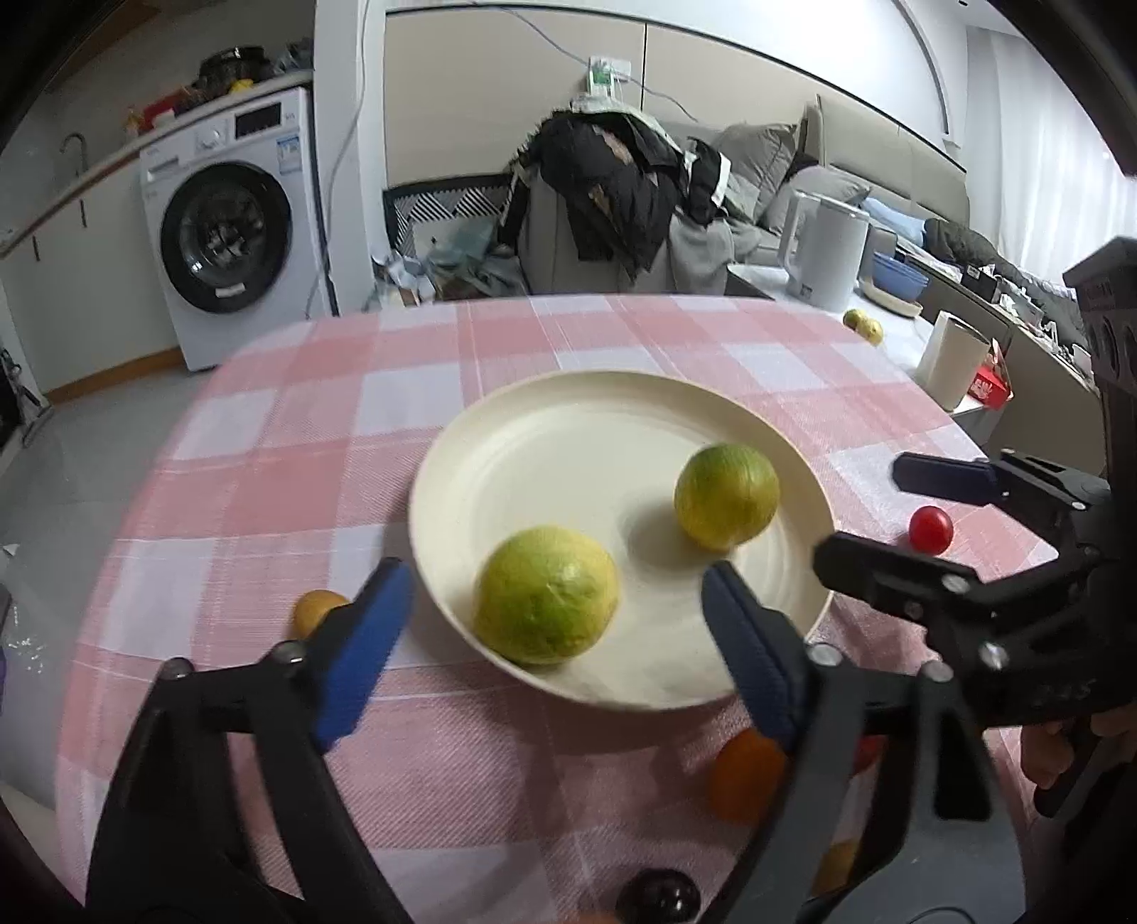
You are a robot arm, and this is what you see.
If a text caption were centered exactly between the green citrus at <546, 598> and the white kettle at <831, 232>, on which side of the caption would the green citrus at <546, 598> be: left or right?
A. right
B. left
B

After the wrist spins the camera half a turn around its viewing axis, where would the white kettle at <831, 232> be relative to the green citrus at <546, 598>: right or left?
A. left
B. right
A

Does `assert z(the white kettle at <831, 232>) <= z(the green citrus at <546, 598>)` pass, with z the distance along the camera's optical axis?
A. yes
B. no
B

